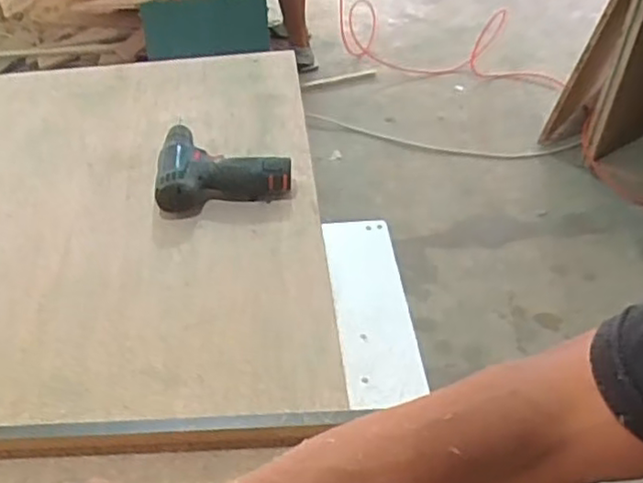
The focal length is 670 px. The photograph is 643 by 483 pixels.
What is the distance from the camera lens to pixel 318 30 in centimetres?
275.8

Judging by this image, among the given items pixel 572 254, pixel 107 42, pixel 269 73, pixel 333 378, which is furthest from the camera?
pixel 107 42

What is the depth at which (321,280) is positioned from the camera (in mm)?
808

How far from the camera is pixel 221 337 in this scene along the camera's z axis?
2.495 ft

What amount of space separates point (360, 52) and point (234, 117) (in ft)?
5.562

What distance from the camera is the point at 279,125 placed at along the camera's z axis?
41.23 inches

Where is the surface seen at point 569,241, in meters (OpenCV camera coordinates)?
(0.670, 0.000, 1.959)

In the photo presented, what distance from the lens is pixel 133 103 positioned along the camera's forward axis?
43.05 inches

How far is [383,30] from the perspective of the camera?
2.795 m

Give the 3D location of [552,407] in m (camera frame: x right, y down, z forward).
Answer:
(0.109, 0.080, 0.340)

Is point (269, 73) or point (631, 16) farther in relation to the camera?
point (631, 16)

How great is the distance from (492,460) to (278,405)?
1.226 ft

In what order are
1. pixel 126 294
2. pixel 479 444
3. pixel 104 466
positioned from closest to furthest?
pixel 479 444, pixel 104 466, pixel 126 294

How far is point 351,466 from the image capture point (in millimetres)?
385

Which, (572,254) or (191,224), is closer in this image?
(191,224)

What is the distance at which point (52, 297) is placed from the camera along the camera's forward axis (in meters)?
0.805

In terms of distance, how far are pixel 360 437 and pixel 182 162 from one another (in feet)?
1.928

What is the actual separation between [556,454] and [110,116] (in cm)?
90.6

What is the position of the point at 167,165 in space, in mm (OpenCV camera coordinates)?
(-211, -104, 903)

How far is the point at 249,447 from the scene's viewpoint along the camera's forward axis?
2.094 ft

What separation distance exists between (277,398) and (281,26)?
2.276m

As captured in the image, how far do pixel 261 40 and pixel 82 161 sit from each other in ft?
4.527

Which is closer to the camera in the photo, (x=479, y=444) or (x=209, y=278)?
(x=479, y=444)
